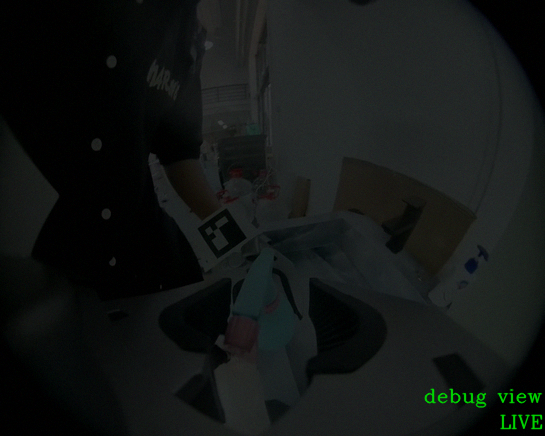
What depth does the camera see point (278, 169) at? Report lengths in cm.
203.4 cm

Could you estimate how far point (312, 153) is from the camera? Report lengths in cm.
93.8 cm

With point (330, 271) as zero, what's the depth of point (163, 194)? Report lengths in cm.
169.5 cm

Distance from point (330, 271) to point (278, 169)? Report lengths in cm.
187.5 cm

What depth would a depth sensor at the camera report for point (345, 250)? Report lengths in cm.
47.5 cm

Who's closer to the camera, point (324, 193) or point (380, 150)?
Point (380, 150)

